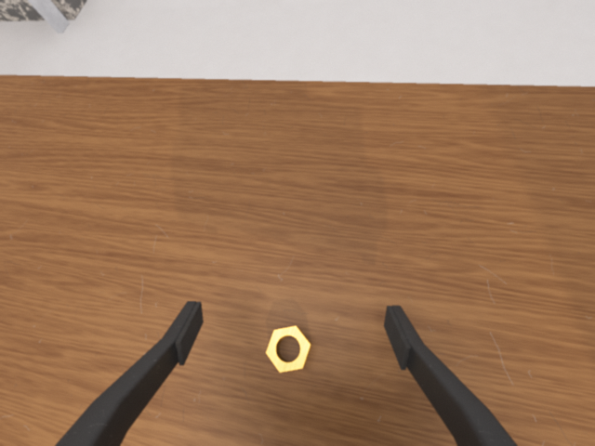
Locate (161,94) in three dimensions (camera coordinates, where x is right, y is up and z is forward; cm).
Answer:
(-14.8, 14.0, 31.8)

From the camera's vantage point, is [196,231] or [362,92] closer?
[196,231]

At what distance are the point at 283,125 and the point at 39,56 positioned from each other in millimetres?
2277

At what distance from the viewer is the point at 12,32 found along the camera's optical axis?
6.112 feet

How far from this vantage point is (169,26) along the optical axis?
1.667m

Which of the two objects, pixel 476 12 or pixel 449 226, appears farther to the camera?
pixel 476 12

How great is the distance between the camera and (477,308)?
198 mm

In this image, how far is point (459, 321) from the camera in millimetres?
196

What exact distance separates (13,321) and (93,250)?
8.1 cm

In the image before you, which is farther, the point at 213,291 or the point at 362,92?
the point at 362,92

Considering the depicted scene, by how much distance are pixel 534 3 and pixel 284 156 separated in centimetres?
183.2

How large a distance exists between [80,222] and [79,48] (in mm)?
2058

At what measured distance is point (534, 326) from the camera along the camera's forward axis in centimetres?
18.9

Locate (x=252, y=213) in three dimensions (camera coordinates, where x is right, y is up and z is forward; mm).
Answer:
(-38, 8, 248)

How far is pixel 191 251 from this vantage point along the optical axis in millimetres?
242

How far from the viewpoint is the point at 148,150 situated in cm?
29.0

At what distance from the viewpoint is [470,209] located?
224 mm

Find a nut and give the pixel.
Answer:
(276,353)
